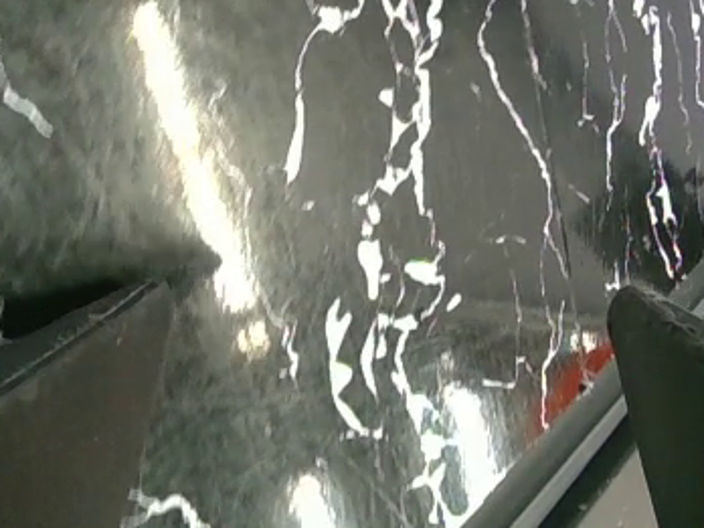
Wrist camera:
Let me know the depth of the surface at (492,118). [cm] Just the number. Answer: 22.8
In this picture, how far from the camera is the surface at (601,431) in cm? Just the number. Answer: 30.0
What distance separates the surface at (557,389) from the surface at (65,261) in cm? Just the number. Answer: 17.7
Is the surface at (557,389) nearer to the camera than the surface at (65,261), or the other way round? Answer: surface at (65,261)
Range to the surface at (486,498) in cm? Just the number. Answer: 24.4
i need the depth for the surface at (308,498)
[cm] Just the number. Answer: 19.1
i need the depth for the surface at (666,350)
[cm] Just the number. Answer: 12.1
